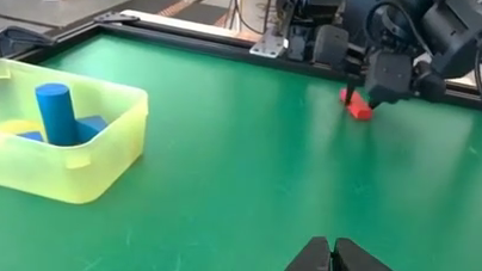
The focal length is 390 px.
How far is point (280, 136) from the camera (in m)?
0.503
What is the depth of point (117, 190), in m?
0.375
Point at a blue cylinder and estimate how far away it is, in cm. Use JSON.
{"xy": [53, 93], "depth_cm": 37.6}
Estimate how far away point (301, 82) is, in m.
0.656
